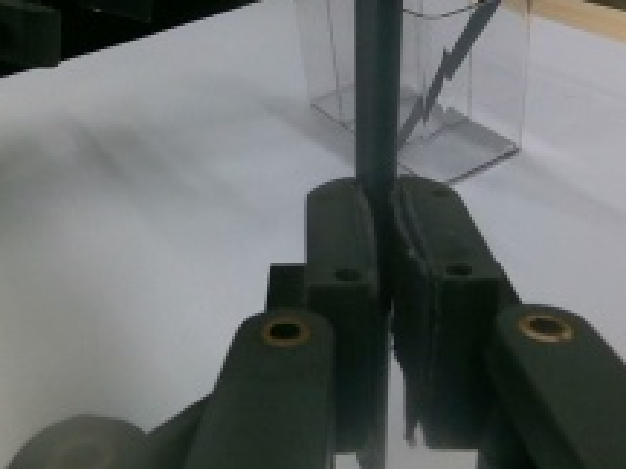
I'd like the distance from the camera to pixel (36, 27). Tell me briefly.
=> 9.0 inches from the camera.
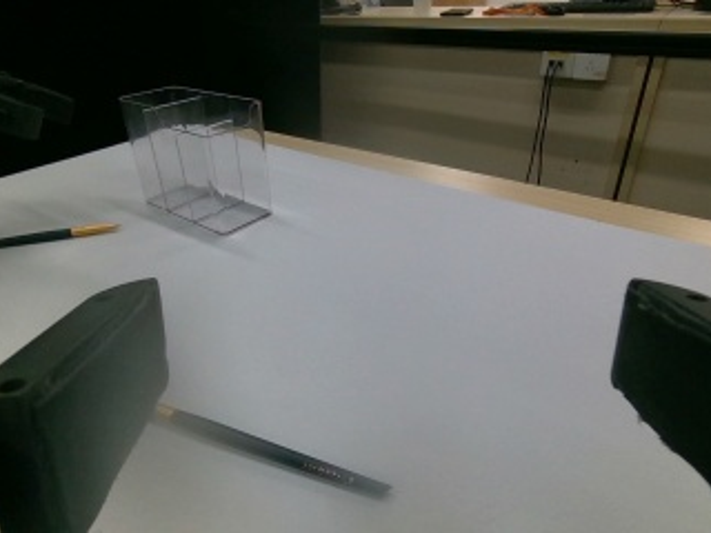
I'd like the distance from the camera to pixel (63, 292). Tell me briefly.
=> 13.2 inches from the camera.
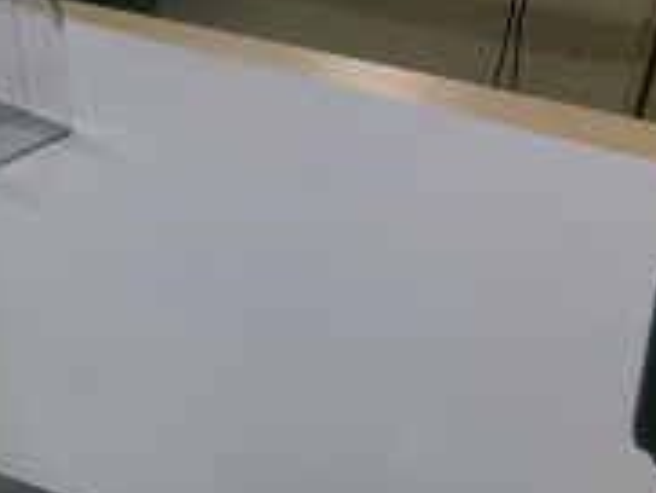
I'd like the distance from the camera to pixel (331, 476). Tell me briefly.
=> 9.0 inches from the camera.
